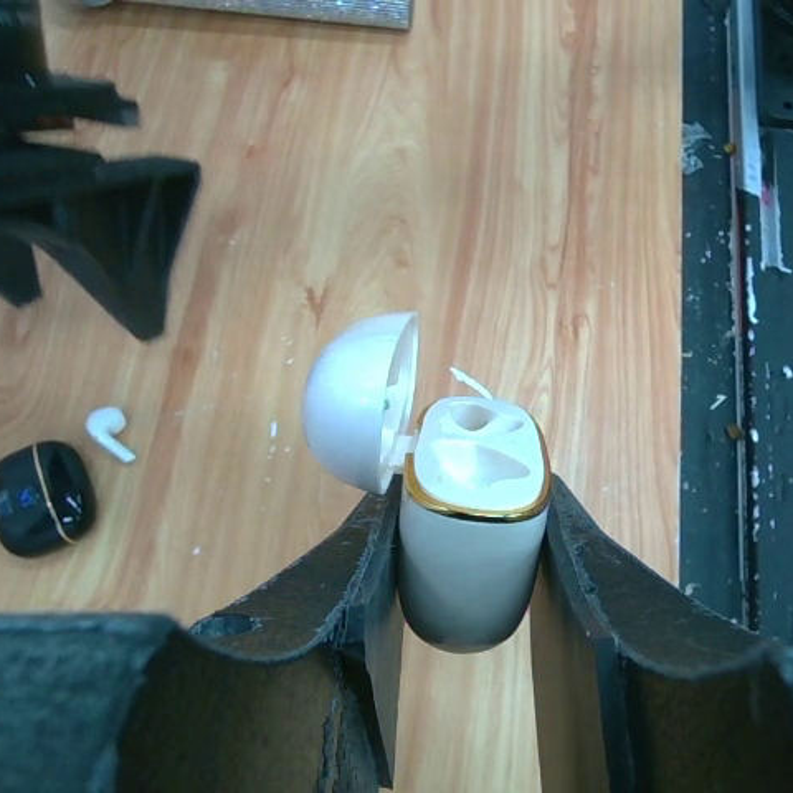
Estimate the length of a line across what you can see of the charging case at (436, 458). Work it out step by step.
Physical size: about 5.7 cm
Edge pixels: (360, 322), (523, 615)
Apparent size = sqrt((523 - 360)^2 + (615 - 322)^2) = 335 px
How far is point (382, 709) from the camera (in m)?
0.096
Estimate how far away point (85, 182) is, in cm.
23.0
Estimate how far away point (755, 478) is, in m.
0.372
